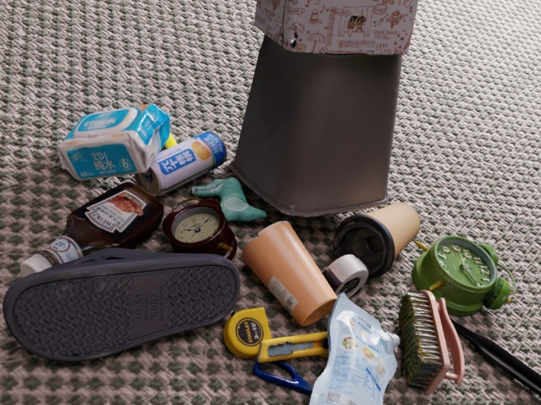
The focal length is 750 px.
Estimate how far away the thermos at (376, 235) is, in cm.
105.6
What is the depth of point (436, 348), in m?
0.94
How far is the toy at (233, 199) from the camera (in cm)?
104.2
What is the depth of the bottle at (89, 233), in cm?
90.7
